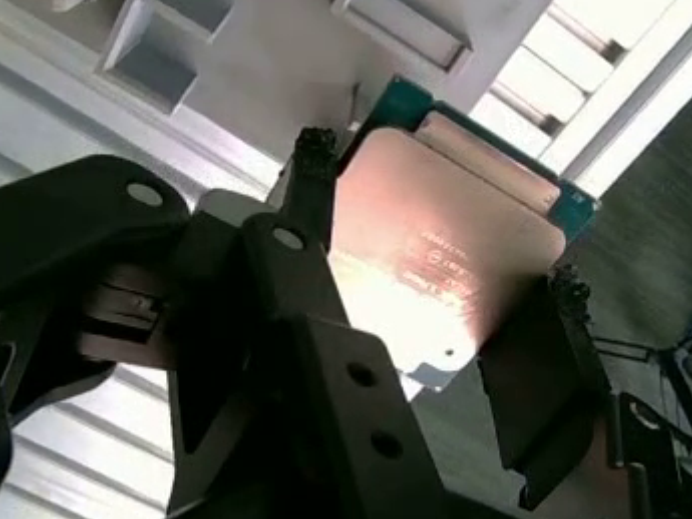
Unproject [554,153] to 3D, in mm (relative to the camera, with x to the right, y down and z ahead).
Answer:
(95, -48, 361)

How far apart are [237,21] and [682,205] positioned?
1.139m

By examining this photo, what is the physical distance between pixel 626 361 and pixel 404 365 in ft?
4.259

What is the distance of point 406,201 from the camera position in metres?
0.140

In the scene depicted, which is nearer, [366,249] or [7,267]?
[7,267]

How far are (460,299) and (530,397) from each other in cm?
2.4

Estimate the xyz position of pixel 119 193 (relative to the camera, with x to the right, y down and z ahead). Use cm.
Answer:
(-2.9, -0.8, 10.4)

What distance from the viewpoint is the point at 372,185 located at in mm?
138

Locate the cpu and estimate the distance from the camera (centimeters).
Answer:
(442, 259), 14.5 centimeters

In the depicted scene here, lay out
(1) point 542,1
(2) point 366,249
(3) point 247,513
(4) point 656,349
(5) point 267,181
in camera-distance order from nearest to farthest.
(3) point 247,513
(2) point 366,249
(1) point 542,1
(5) point 267,181
(4) point 656,349

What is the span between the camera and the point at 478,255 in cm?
14.4

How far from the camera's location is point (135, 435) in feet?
1.503

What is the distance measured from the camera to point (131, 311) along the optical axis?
0.104 m

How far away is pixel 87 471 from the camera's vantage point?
473 mm

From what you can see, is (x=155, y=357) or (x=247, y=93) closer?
(x=155, y=357)

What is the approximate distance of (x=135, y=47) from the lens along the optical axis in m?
0.332

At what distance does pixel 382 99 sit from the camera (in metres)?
0.137

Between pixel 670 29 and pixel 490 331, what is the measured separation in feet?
0.778
